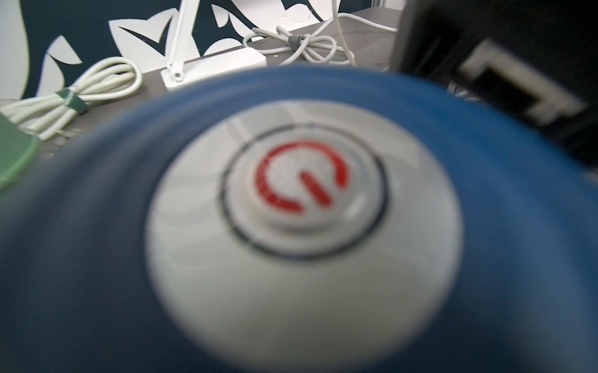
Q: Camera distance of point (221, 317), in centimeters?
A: It's 7.2 centimeters away.
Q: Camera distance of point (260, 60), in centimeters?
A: It's 30.7 centimeters away.
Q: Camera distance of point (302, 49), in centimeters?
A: It's 35.0 centimeters away.
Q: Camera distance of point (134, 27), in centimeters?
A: It's 35.6 centimeters away.
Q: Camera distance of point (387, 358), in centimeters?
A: It's 6.1 centimeters away.
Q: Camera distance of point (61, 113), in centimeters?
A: It's 25.5 centimeters away.
